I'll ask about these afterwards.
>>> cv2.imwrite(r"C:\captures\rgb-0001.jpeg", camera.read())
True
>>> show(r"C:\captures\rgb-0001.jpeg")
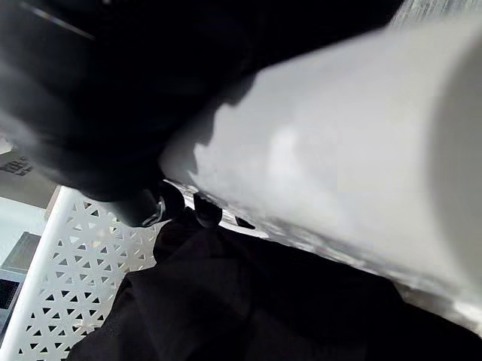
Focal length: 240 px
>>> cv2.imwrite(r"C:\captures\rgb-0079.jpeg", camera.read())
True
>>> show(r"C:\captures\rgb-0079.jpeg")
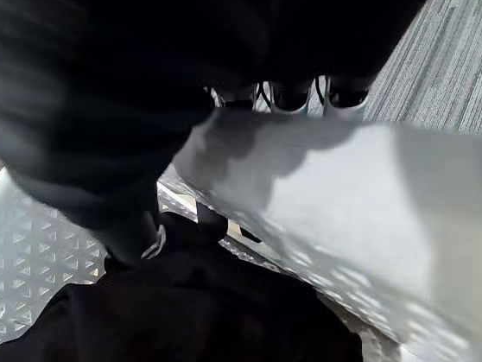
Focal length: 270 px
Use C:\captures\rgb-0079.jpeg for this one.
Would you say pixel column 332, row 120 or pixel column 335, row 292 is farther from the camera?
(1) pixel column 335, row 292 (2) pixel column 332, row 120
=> (1) pixel column 335, row 292
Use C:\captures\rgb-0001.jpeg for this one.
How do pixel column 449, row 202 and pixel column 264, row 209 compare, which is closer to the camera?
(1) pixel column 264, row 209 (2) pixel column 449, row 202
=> (2) pixel column 449, row 202
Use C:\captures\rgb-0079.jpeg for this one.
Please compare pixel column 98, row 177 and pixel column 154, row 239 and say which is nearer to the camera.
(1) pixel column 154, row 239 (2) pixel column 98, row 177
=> (2) pixel column 98, row 177
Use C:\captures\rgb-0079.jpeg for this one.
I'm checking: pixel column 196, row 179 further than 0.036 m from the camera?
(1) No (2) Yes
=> (2) Yes
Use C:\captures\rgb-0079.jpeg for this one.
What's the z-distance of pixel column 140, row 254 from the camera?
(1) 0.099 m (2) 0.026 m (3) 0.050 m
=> (1) 0.099 m
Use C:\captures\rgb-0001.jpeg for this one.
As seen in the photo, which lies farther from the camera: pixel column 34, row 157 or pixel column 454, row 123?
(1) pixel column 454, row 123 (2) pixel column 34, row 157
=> (2) pixel column 34, row 157
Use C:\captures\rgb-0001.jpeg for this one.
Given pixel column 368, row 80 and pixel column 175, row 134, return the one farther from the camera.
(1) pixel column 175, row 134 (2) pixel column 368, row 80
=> (1) pixel column 175, row 134
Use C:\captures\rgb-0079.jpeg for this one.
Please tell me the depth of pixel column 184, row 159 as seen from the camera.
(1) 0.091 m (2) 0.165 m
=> (1) 0.091 m
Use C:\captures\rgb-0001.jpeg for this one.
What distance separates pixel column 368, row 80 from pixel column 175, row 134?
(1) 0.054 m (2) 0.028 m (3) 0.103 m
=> (1) 0.054 m
